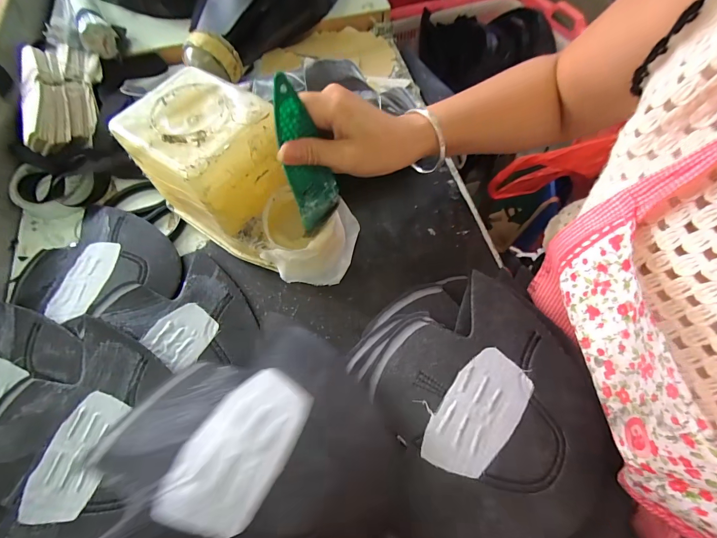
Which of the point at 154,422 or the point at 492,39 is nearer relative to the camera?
the point at 154,422

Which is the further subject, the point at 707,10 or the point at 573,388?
the point at 573,388

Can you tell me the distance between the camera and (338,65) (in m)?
0.406

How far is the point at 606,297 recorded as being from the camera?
20.5 cm

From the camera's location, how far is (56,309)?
13.06 inches

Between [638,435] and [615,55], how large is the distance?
0.816ft

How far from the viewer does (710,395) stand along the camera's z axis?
17.7cm

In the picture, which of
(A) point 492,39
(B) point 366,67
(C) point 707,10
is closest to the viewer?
(C) point 707,10

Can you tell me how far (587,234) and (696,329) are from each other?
0.239 ft

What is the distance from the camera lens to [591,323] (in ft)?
0.692

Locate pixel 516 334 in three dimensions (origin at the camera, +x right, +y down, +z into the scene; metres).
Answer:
(0.126, 0.052, 0.274)

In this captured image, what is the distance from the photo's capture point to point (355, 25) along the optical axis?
554mm

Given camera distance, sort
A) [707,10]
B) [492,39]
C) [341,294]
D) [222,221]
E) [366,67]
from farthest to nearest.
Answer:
[492,39] → [366,67] → [341,294] → [222,221] → [707,10]

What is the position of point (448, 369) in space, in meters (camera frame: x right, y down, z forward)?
(0.070, 0.078, 0.265)

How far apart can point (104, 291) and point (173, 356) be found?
0.340 ft

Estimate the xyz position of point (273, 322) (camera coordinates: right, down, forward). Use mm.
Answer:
(-69, 44, 278)

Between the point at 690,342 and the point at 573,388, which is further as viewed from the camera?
the point at 573,388

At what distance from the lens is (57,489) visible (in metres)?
0.266

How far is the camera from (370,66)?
53.9 cm

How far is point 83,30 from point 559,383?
2.386 feet

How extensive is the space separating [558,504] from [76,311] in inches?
17.21

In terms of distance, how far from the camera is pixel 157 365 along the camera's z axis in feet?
0.992

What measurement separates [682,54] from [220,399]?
1.073ft
